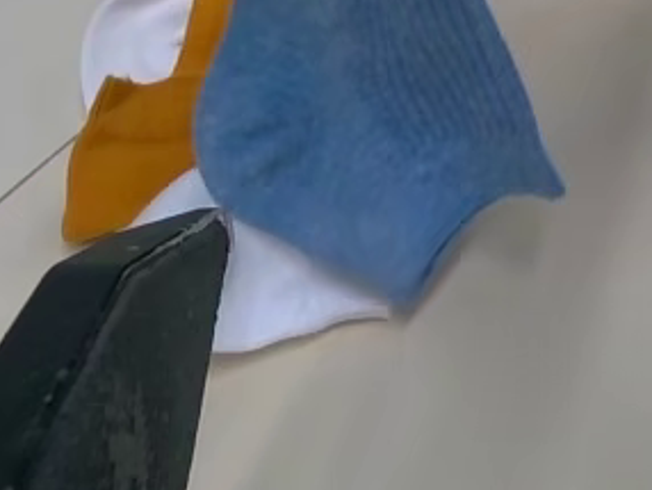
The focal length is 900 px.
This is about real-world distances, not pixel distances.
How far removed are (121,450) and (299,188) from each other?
18.2cm

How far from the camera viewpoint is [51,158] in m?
0.329

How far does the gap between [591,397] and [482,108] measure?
0.256 feet

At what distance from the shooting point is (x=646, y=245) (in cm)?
26.0

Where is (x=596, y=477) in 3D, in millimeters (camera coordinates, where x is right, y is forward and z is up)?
(63, 211, -54)

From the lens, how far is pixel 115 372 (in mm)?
73

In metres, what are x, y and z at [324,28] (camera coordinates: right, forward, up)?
(0.000, 0.221, 0.053)

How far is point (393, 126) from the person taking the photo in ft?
0.770

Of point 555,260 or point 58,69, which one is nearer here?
point 555,260

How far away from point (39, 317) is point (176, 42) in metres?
0.292

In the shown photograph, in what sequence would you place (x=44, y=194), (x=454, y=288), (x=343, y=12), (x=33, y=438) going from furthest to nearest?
(x=44, y=194) → (x=454, y=288) → (x=343, y=12) → (x=33, y=438)

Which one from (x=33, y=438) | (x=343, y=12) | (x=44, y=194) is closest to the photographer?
(x=33, y=438)

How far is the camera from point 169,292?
8.5 cm

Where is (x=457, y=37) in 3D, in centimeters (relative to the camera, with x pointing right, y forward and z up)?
(3.0, 20.4, 4.8)

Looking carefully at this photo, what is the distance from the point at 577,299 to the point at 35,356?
201 millimetres

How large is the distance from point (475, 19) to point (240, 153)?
0.276 ft

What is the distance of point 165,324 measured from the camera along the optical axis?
0.084 meters

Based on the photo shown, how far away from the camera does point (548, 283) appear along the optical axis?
0.255m

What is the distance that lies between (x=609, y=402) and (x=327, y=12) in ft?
0.391

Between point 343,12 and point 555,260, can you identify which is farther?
point 555,260

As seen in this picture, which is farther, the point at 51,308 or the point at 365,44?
the point at 365,44

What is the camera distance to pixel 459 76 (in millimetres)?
214

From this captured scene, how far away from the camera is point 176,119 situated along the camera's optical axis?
0.965ft
